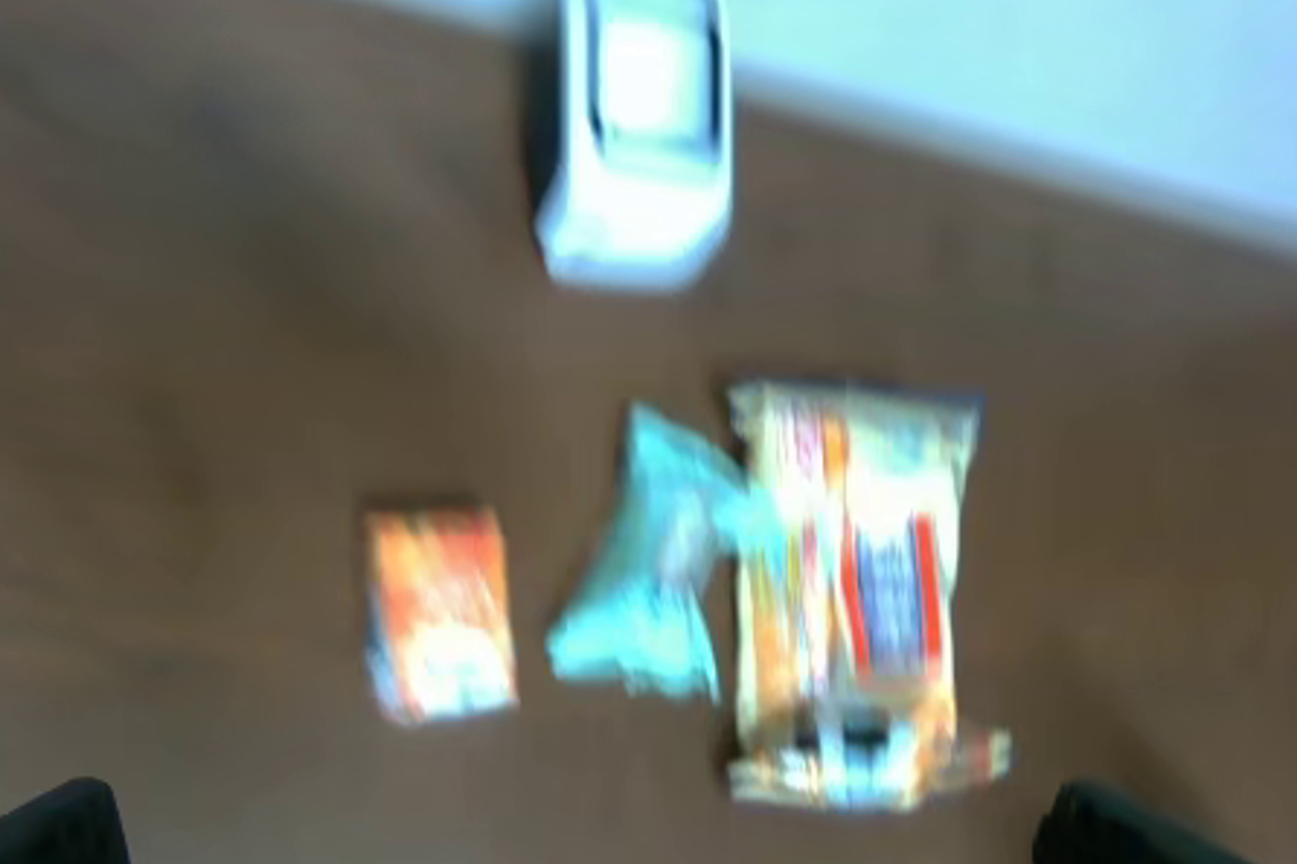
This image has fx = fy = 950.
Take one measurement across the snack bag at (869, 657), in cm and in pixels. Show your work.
True span ~ 20.2 cm
Edge pixels: (869, 391), (869, 807)
Span in the image = 807 - 391 = 416 px
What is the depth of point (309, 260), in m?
0.428
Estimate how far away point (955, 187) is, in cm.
63.4
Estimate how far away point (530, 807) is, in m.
0.396
